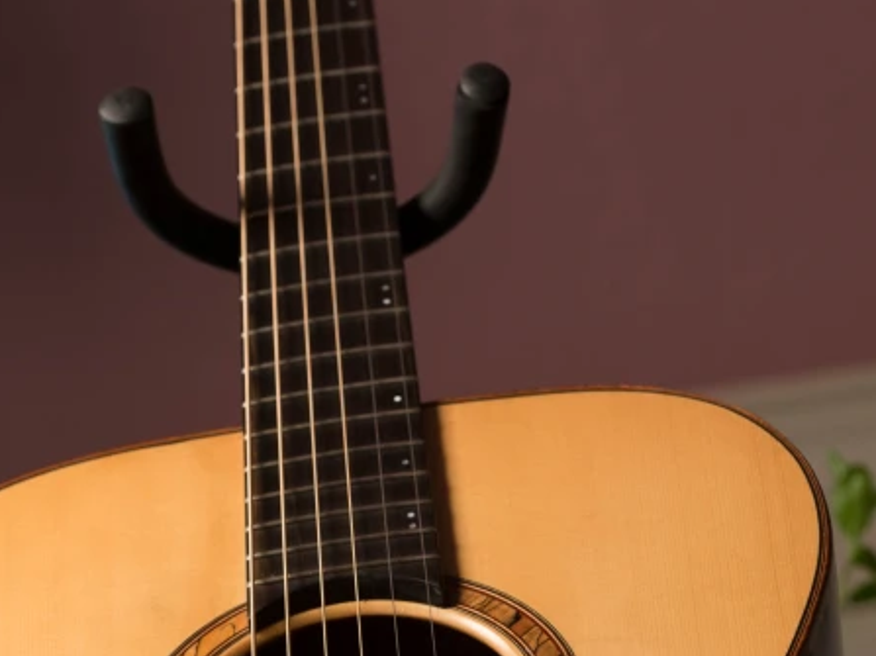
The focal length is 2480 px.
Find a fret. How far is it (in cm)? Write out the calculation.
Position in the image: (359, 564)
Opposite edges: (255, 580), (436, 559)
Apparent span = √((436 - 255)² + (580 - 559)²) = 182 px
Real span ≈ 5.4 cm
Distance from the camera = focal length · real span / apparent span = 2480 · 5.4 / 182 = 73.6 cm
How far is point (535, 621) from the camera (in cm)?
71.8
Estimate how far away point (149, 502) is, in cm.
78.3
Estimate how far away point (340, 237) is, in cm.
84.2
